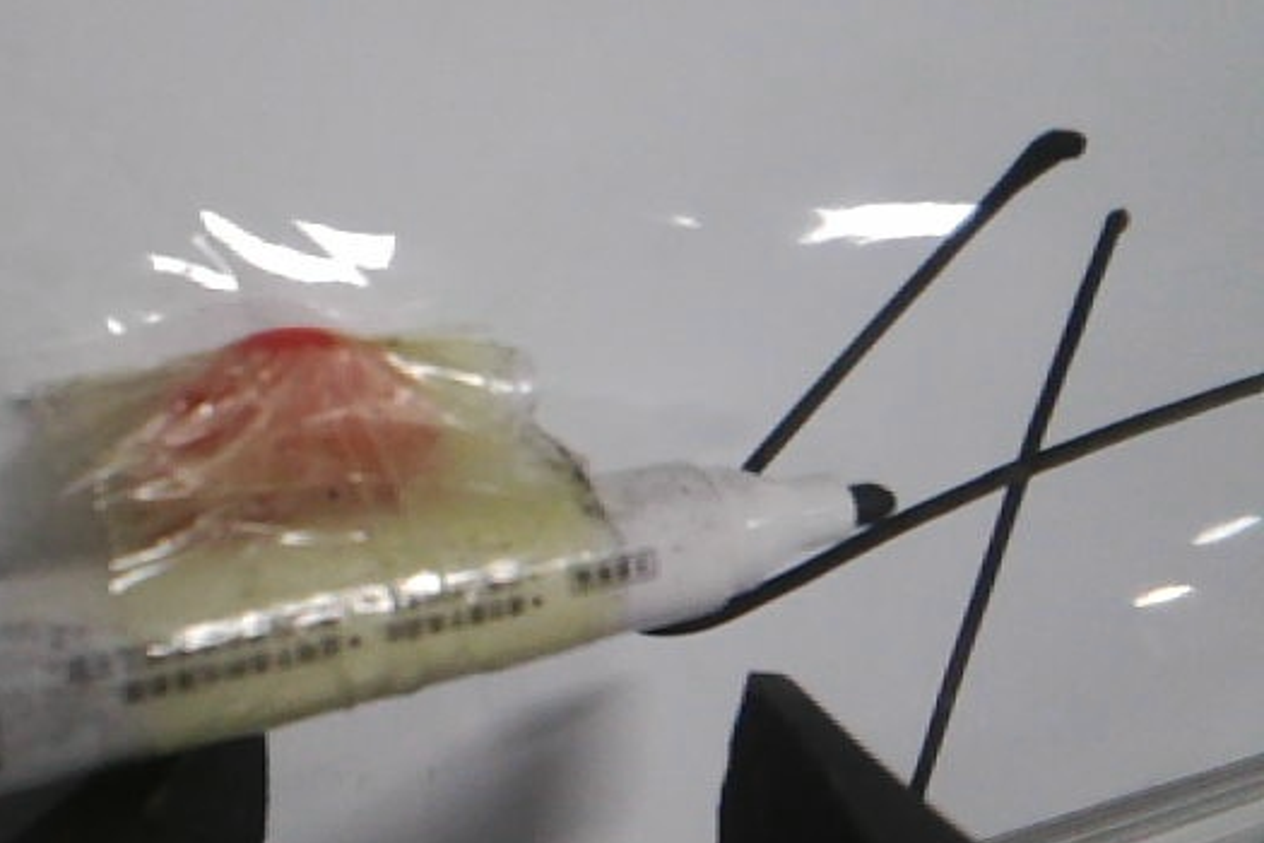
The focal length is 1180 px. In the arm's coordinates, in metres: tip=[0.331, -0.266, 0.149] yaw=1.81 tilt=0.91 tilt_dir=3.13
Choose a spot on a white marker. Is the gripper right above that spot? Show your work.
White marker: at (328, 610)
Spot straight below the gripper: (427, 793)
Gap right in the image ≈ -0.023 m
Gap up in the image ≈ 0.004 m
Image right, in the arm's axes = (cos(yaw), sin(yaw)) = (cos(1.81), sin(1.81)) = (-0.237, 0.972)
Image up, in the arm's axes = (-sin(yaw), cos(yaw)) = (-0.972, -0.237)
Move = gap right × image right + gap up × image up = -0.023 × (-0.237, 0.972) + 0.004 × (-0.972, -0.237) = (0.002, -0.023) m
Goal = tip + move = (0.331, -0.266) + (0.002, -0.023) = (0.333, -0.289) m
Length of the move = √(0.002² + (-0.023)²) = 0.023 m
Lined up (within 0.02 m)? 0.023 ≥ 0.02, so no
